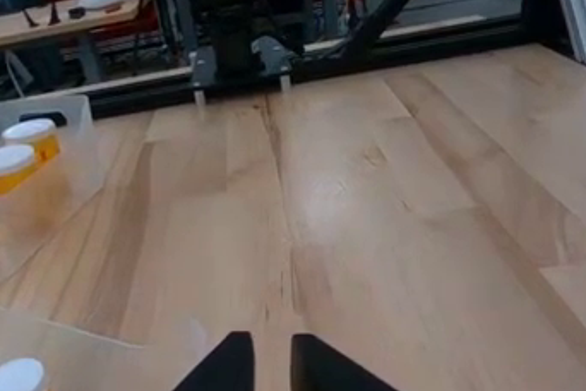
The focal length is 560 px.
how much to nudge the hand left or right for the white cap @ (x=14, y=384)
Use millimetres. Use signs: + is left. -> 96
Vertically, in the gripper's view, how far is the white cap @ (x=14, y=384) from the jaws' center line? Use millimetres. Positive means up. -> -63
Robot, how far forward along the gripper's axis is the white cap @ (x=14, y=384) from your fingertips? Use millimetres. -> 94
